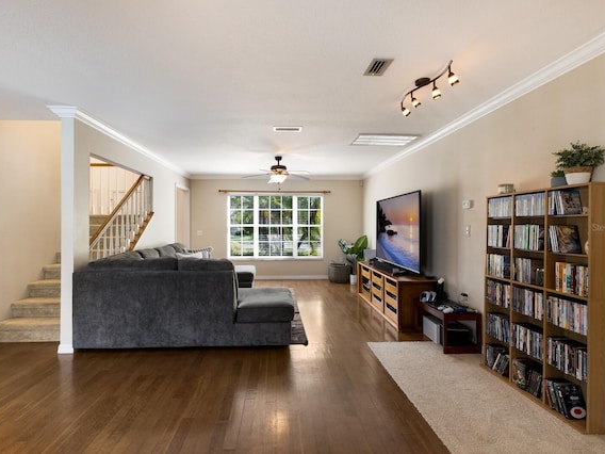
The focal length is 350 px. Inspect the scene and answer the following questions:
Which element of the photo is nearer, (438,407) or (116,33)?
(116,33)

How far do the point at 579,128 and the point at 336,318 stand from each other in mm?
3632

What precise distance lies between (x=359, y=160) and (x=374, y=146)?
3.84ft

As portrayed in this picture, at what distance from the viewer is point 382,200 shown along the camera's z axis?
6188mm

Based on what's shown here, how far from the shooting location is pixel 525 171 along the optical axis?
318 centimetres

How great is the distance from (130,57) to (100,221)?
444 cm

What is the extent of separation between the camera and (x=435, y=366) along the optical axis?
11.4ft

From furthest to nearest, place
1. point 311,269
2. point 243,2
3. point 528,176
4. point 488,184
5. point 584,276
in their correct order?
point 311,269 > point 488,184 > point 528,176 > point 584,276 > point 243,2

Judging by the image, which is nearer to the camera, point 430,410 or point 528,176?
point 430,410

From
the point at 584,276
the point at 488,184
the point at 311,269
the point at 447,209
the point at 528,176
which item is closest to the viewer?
the point at 584,276

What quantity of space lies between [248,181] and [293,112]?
5077 millimetres

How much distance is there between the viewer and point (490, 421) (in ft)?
8.25

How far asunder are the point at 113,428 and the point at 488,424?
258 cm

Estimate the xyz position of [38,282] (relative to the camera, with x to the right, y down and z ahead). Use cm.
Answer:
(-355, 75, 460)

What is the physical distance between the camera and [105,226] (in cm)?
462

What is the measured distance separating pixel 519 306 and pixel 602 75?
5.91 ft

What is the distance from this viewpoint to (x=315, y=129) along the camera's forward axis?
14.6 ft

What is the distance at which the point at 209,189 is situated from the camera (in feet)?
28.2

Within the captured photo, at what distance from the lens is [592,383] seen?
2.36m

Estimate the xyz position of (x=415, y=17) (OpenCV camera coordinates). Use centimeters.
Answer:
(67, -124, 209)

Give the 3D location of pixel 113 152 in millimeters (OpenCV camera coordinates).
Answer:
(-2470, -967, 4499)

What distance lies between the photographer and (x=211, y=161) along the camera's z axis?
660 centimetres

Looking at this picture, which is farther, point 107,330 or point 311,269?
point 311,269
